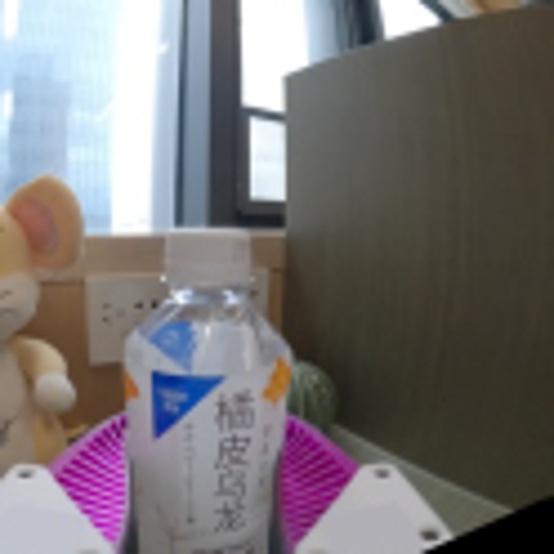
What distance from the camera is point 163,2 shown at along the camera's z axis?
3.136ft

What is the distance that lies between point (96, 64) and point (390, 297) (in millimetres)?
976

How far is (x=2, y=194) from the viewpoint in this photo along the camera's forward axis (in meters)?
0.761

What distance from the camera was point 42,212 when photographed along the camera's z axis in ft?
0.781

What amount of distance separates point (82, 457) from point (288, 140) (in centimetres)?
41.2

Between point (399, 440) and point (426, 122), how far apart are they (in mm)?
286

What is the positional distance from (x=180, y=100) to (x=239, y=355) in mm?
1106

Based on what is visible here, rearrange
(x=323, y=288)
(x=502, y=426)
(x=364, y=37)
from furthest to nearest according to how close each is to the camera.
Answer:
(x=364, y=37)
(x=323, y=288)
(x=502, y=426)

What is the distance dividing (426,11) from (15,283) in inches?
96.77

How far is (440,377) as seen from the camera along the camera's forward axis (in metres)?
0.310

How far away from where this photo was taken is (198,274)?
0.372ft

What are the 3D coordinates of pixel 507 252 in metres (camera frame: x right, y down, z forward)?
(0.177, -0.016, 0.257)

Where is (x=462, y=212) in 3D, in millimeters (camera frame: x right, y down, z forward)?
(152, -49, 286)

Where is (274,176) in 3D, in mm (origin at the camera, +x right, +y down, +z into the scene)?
(-1, -301, 1157)

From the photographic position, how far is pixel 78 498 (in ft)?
0.265

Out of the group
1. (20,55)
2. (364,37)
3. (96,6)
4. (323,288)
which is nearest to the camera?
(323,288)

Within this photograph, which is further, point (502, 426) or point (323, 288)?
point (323, 288)

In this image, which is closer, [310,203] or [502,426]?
[502,426]

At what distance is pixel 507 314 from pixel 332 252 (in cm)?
19.6

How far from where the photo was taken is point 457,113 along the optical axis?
273mm

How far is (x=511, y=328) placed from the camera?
0.257 metres

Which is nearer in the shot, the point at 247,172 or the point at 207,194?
the point at 207,194

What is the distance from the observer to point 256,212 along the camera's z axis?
1.091 meters
